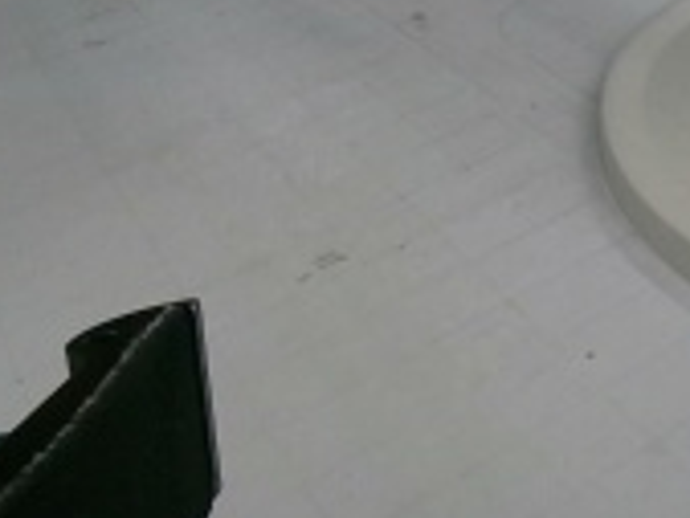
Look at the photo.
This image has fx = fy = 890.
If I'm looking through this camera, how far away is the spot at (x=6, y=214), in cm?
31.1 centimeters
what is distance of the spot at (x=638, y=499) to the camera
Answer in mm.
182 millimeters
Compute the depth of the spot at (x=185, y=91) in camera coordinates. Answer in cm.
35.2 centimeters
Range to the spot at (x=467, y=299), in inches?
9.4 inches
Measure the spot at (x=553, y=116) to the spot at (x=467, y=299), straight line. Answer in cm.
9.1 centimeters
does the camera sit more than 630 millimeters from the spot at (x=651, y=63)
no
